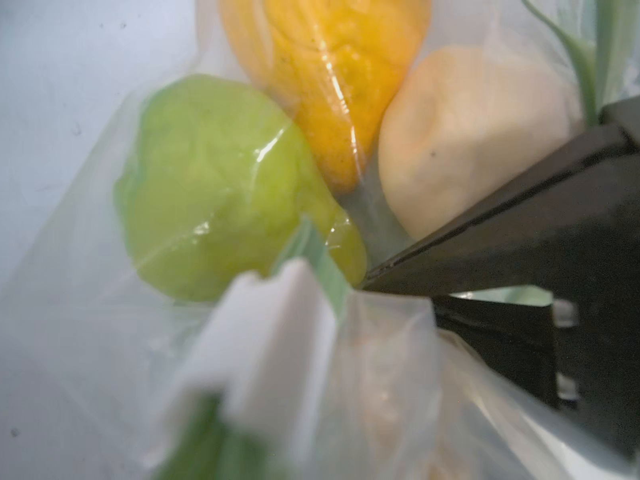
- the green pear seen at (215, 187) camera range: 8.0cm
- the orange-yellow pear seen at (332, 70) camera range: 9.1cm
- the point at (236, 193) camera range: 8.0cm
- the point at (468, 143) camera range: 7.9cm
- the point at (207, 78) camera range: 9.0cm
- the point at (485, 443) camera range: 6.9cm
